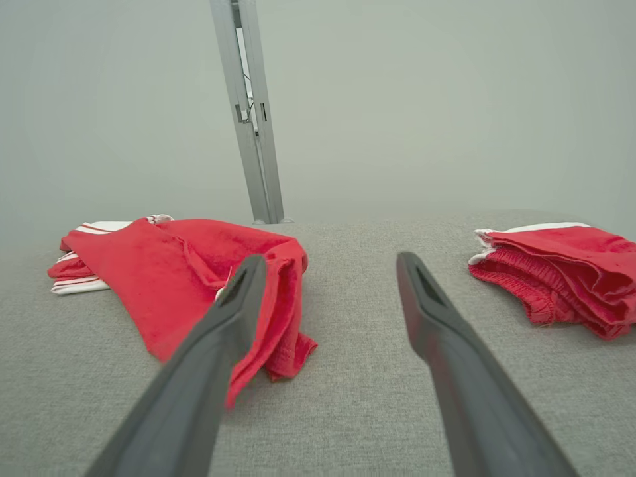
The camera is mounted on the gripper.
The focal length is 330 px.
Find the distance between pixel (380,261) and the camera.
About 36.5 cm.
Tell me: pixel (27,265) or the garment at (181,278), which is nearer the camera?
The garment at (181,278).
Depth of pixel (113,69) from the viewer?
About 64.8 cm.
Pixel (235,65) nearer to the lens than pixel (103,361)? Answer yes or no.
No.
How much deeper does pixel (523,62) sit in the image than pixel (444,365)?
About 54.4 cm.
